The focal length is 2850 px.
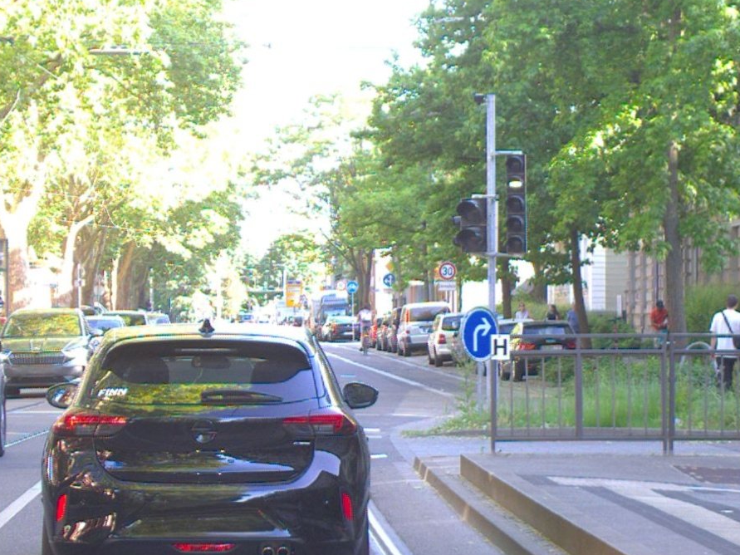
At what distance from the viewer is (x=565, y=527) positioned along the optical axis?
17255 millimetres

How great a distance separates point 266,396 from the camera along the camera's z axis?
1409 centimetres

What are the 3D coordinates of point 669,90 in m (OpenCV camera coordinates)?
(5.28, -3.26, 50.53)

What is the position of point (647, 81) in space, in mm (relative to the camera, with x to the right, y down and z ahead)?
(4951, -3479, 51250)

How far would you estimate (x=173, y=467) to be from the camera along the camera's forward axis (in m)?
14.0

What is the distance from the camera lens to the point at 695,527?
15.7 meters

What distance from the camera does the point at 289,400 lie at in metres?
14.1

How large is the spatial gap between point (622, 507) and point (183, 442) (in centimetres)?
402

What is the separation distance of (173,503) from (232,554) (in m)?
0.38

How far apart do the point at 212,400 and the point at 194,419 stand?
0.17m

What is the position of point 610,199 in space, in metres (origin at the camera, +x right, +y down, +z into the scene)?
(4.35, -1.39, 51.70)

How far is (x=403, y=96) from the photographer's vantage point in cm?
7665

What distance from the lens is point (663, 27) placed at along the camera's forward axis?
50702mm

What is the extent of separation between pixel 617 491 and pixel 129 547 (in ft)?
18.5

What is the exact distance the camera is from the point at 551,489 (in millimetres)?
18857

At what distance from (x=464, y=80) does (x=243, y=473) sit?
61466 millimetres

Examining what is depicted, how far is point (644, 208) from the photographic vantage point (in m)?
51.9

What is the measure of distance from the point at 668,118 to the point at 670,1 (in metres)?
2.24
